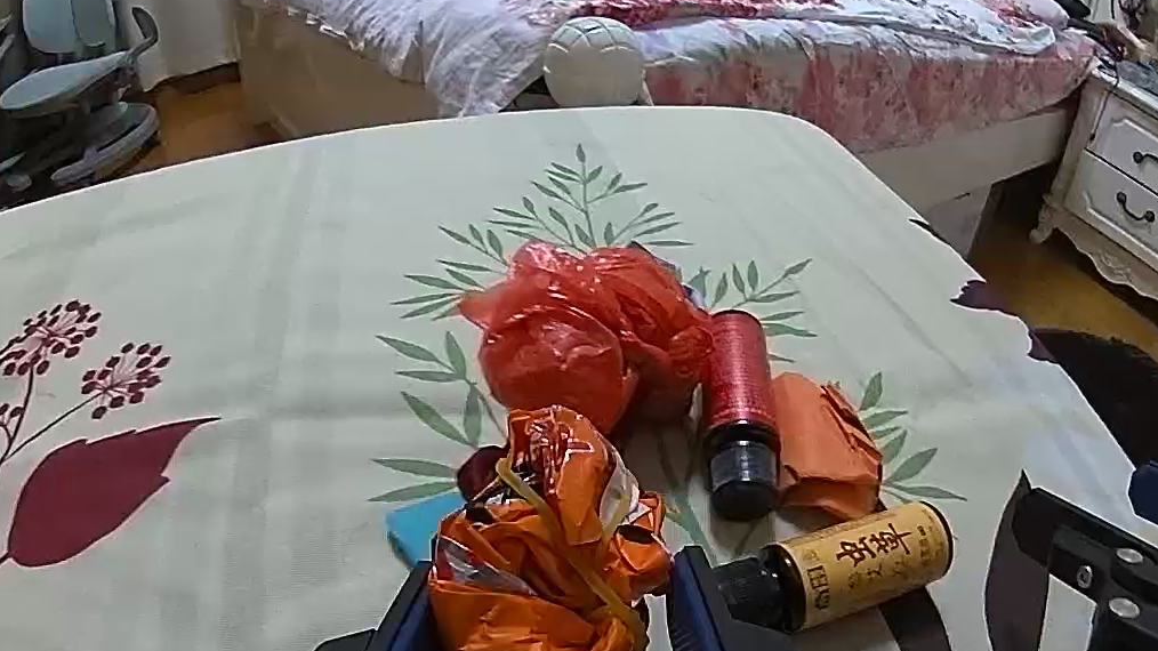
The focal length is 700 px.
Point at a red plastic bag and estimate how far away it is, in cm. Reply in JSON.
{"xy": [601, 334], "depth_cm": 17.4}
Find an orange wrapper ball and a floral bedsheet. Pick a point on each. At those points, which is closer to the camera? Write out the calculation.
Orange wrapper ball: pixel (537, 592), depth: about 10.8 cm
Floral bedsheet: pixel (874, 34), depth: about 83.4 cm
Comparison: 10.8 < 83.4
Closer: orange wrapper ball
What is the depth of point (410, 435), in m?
0.219
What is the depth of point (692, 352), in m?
0.199
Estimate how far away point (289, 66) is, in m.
1.541
